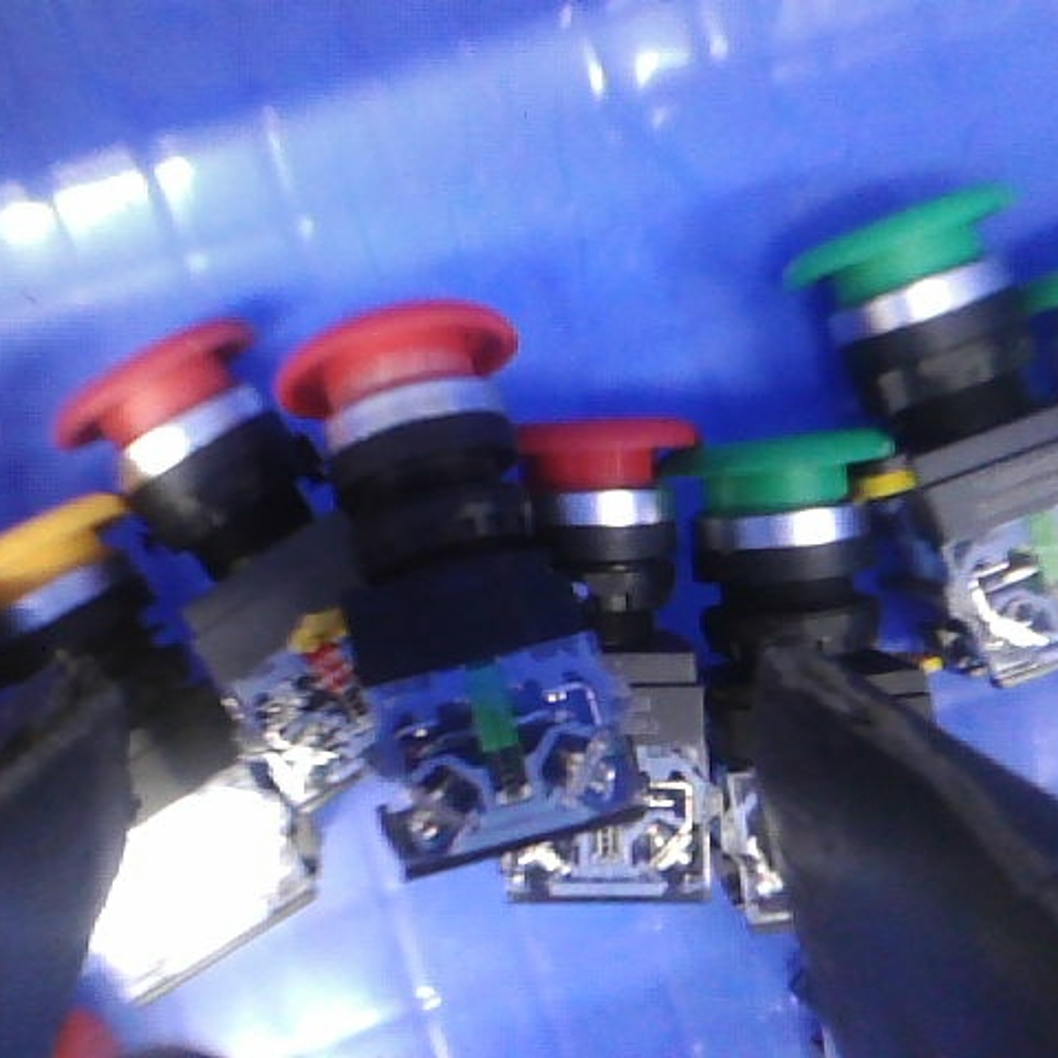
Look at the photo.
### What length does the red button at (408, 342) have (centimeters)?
3.6 centimeters

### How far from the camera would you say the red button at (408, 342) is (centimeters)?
16.0 centimeters

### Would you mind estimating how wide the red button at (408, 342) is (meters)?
0.011 meters

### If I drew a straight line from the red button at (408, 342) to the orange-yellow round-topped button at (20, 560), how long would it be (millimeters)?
70 millimeters

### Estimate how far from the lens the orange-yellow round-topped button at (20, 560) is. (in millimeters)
171 millimeters

